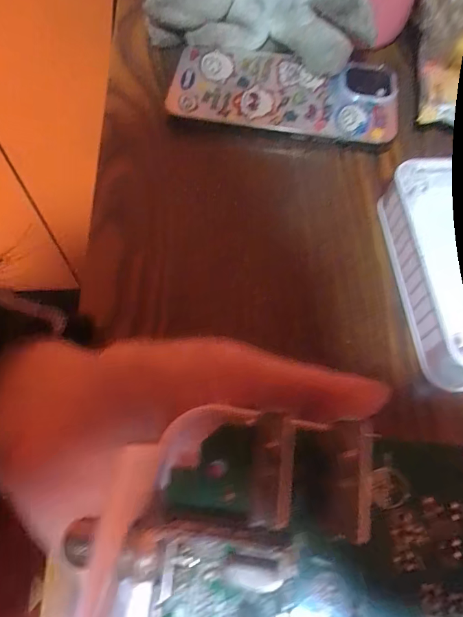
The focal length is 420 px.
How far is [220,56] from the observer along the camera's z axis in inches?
10.71

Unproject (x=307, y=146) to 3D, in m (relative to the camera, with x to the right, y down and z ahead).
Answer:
(0.046, -0.099, 0.255)

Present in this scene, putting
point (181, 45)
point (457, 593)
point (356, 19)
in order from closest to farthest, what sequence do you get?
point (457, 593) → point (356, 19) → point (181, 45)

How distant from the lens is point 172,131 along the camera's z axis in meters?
0.252

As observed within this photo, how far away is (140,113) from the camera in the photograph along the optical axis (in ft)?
0.863

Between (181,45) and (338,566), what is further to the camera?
(181,45)

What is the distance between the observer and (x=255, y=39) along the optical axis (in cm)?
27.3

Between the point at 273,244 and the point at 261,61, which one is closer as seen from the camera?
the point at 273,244

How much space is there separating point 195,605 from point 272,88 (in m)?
0.270

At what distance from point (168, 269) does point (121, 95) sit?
0.427ft

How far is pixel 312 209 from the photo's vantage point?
0.236m

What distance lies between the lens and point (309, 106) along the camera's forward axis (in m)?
0.259

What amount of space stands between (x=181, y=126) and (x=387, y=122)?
0.125 m

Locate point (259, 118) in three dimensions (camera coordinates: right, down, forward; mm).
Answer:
(17, -116, 255)

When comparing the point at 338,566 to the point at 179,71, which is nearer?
the point at 338,566

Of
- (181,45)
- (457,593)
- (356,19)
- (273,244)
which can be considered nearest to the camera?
(457,593)

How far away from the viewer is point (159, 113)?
259mm

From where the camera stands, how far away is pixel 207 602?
0.075 m

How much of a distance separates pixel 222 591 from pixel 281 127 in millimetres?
242

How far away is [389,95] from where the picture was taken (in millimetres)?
260

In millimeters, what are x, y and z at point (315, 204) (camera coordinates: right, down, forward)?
(48, -59, 238)

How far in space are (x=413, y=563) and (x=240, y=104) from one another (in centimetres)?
25.2

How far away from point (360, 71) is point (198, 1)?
0.109 meters
